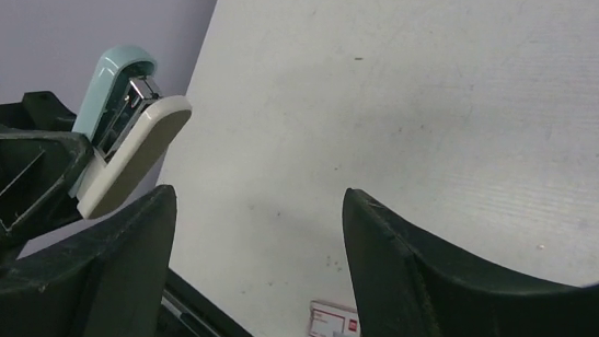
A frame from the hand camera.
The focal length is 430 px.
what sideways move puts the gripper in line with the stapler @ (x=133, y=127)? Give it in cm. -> left by 6.5
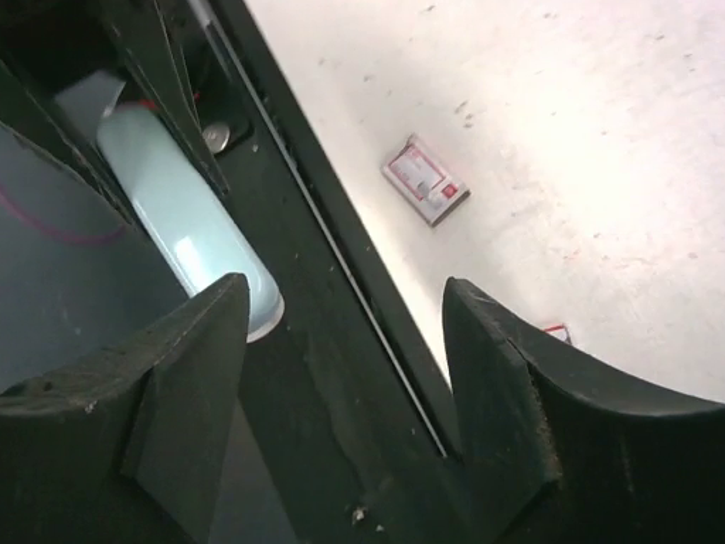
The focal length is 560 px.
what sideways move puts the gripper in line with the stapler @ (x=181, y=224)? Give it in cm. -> left by 6.0
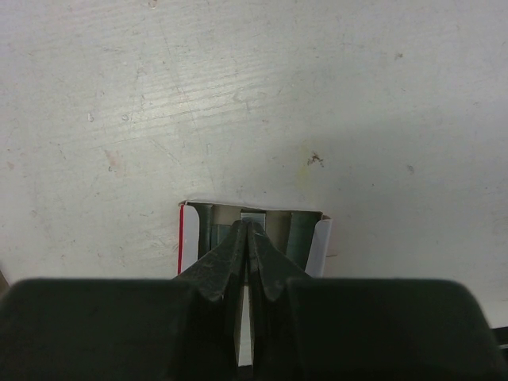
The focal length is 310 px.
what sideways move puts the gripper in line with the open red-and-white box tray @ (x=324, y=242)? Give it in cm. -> right by 3.8
